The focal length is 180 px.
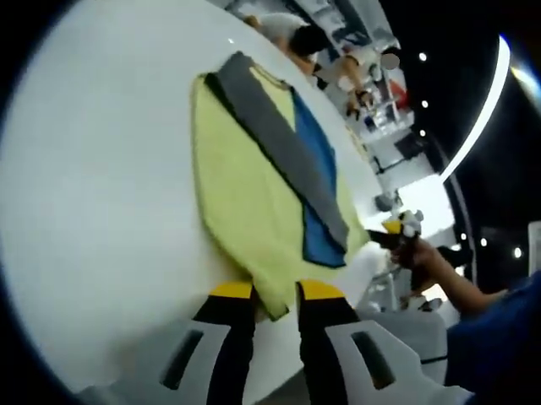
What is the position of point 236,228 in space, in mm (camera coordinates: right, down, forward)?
(-29, 18, 130)

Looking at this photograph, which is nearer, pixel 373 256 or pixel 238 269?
pixel 238 269

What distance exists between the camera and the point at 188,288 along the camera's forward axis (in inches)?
3.44

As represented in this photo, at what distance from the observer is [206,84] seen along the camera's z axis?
16.3 cm

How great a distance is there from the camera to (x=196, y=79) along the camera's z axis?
15.5cm

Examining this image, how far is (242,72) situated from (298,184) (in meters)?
0.206

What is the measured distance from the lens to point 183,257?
0.305 feet

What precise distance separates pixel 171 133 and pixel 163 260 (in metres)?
0.093

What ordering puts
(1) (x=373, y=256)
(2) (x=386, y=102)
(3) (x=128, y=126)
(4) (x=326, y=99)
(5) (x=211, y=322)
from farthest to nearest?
(2) (x=386, y=102)
(4) (x=326, y=99)
(1) (x=373, y=256)
(3) (x=128, y=126)
(5) (x=211, y=322)

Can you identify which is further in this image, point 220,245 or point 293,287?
point 293,287

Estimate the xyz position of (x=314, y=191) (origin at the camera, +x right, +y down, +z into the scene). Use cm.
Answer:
(5.5, -1.8, 25.1)

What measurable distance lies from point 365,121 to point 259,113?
4.274 meters

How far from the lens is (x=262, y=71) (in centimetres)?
31.5

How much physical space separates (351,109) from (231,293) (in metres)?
1.807

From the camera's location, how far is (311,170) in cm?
27.1

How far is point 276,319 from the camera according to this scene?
0.378 feet

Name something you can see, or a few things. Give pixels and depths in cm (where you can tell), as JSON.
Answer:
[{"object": "yellow garment", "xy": [245, 194], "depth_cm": 15.1}, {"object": "blue panel", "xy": [327, 162], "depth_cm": 35.6}, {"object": "white table", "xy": [93, 211]}, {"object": "grey band", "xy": [283, 143]}]

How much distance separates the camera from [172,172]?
0.107m
